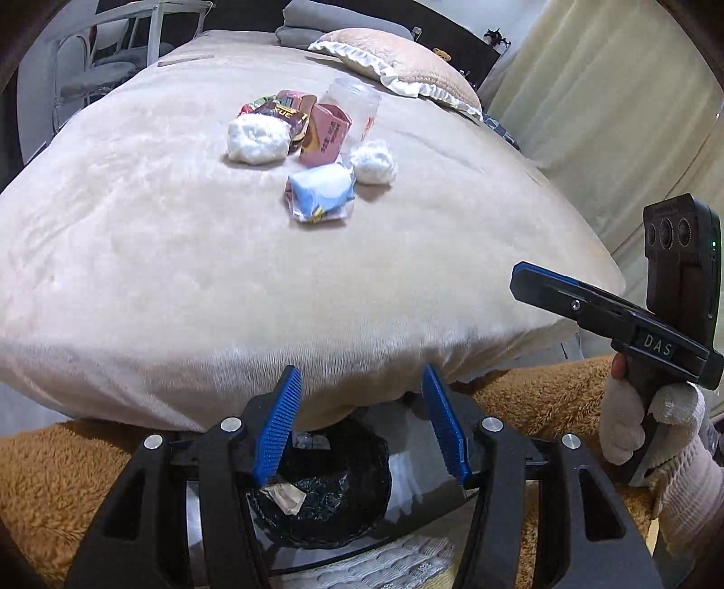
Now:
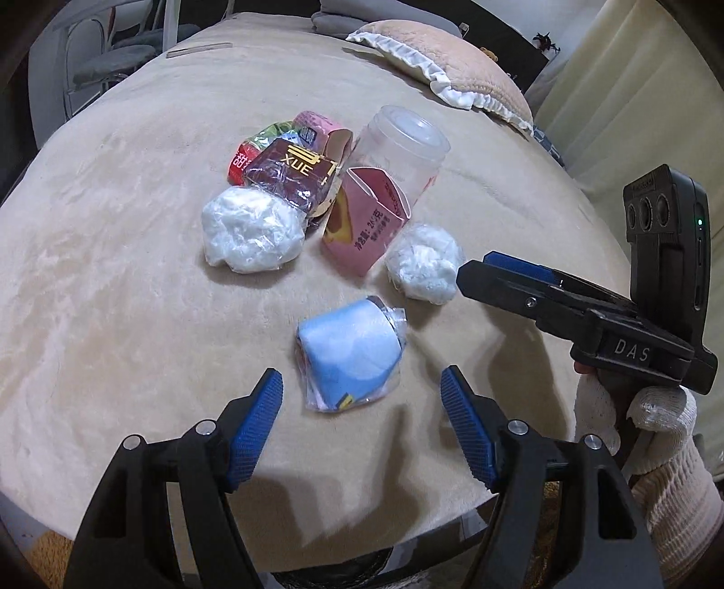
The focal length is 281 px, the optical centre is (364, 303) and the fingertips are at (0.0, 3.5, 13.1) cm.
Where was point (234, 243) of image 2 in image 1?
[248, 140]
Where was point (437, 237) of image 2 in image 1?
[375, 142]
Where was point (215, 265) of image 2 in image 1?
[232, 157]
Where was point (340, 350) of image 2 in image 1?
[314, 181]
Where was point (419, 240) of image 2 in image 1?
[363, 145]
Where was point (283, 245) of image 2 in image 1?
[278, 140]
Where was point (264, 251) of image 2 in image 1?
[267, 144]
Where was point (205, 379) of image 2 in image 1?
[226, 210]
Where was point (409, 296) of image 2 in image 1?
[358, 175]
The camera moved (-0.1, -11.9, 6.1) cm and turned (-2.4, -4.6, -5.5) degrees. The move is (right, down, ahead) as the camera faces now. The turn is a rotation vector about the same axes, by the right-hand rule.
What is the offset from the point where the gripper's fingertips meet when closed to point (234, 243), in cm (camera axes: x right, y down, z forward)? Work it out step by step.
In image 1: (248, 140)
Lens distortion: too large to triangulate
Depth ≈ 12.5 cm
Right of the camera ≈ -6.4 cm
Down from the camera ≈ -3.0 cm
Offset = (right, down, depth) - fingertips = (-6.4, -3.0, 12.5) - (0.0, 3.5, 13.1) = (-6.4, -6.5, -0.6) cm
Between the fingers? no
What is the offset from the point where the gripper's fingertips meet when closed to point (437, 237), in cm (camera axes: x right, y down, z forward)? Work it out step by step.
In image 1: (375, 142)
Lens distortion: too large to triangulate
Depth ≈ 16.9 cm
Right of the camera ≈ 4.6 cm
Down from the camera ≈ -4.2 cm
Offset = (right, down, depth) - fingertips = (4.6, -4.2, 16.9) - (0.0, 3.5, 13.1) = (4.6, -7.7, 3.8) cm
Between the fingers? no
